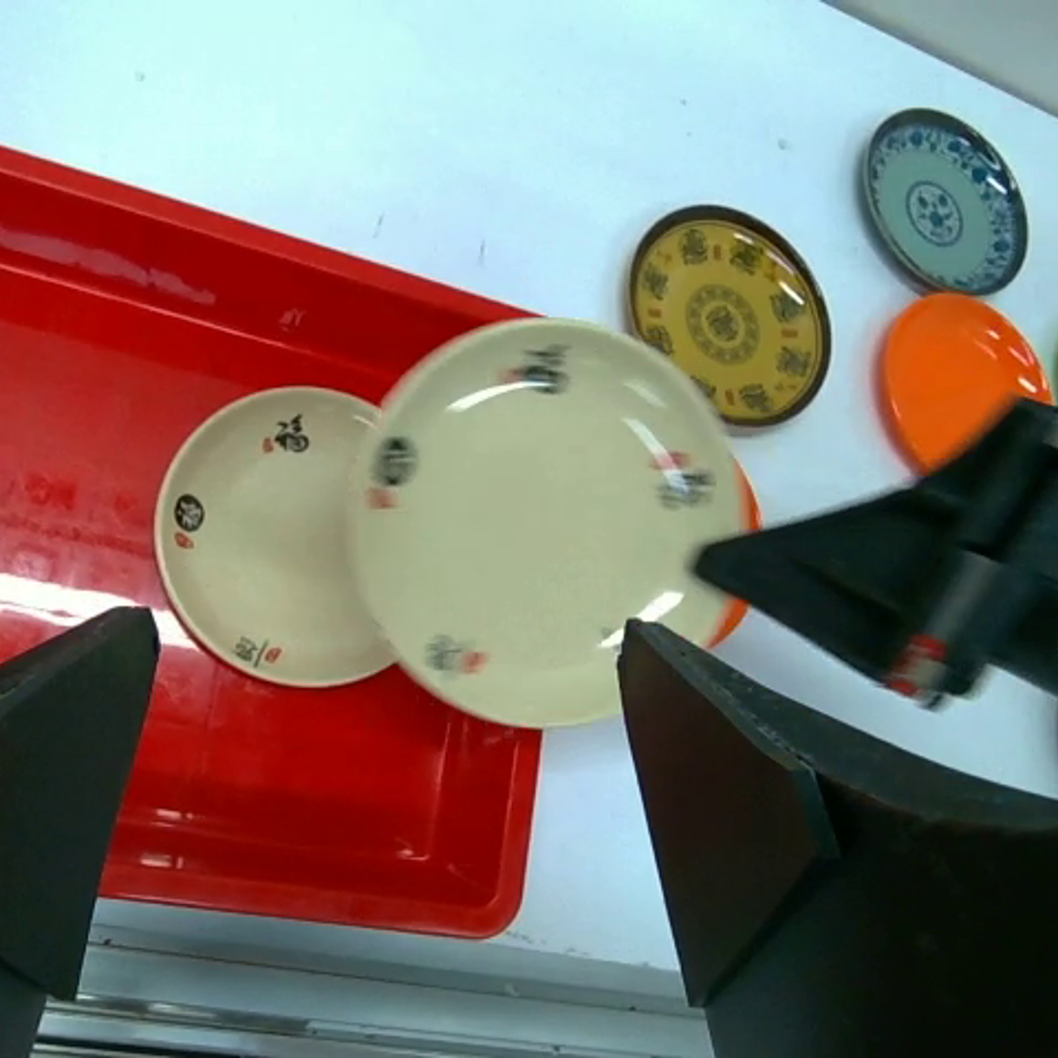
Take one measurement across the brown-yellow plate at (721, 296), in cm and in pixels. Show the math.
Actual size ≈ 14.7 cm
Opposite edges: (652, 229), (816, 389)
Apparent size = √((816 - 652)² + (389 - 229)²) = 229 px
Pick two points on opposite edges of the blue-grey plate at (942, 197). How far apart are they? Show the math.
Actual size ≈ 14.8 cm
Opposite edges: (899, 113), (988, 292)
Apparent size = √((988 - 899)² + (292 - 113)²) = 200 px
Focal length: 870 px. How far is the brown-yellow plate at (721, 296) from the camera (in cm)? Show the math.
Depth = focal length · actual size / apparent size = 870 · 14.7 / 229 = 55.8 cm
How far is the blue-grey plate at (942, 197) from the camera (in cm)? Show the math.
Depth = focal length · actual size / apparent size = 870 · 14.8 / 200 = 64.4 cm
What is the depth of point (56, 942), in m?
0.11
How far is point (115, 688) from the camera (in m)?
0.13
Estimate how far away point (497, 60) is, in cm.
54.5
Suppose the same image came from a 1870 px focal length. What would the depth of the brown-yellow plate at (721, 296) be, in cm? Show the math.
Depth = focal length · actual size / apparent size = 1870 · 14.7 / 229 = 120.0 cm
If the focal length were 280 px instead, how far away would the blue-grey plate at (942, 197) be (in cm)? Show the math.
Depth = focal length · actual size / apparent size = 280 · 14.8 / 200 = 20.7 cm
